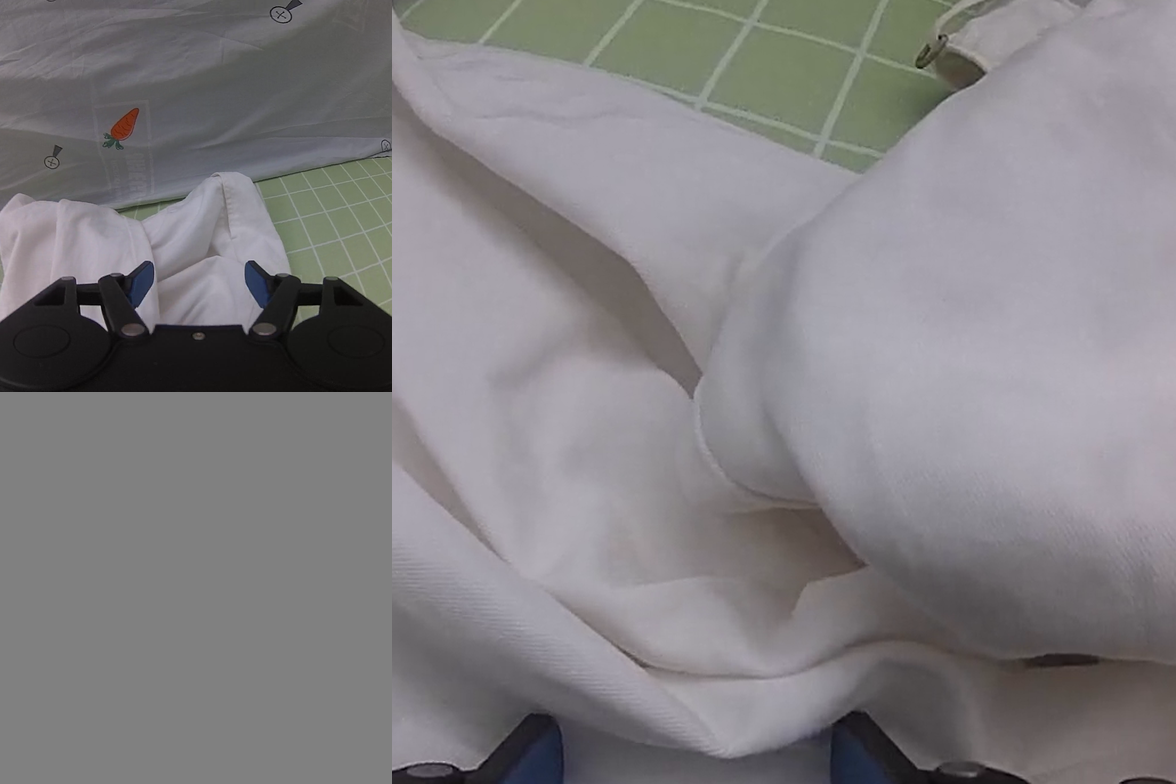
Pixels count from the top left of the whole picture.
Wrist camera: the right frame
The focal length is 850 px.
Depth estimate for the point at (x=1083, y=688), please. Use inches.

5

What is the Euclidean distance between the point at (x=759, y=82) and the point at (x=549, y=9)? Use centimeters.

8

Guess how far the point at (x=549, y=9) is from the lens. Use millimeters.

269

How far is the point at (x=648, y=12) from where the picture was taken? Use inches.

11

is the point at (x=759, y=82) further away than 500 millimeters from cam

Nope.

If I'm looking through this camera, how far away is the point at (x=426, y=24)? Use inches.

10

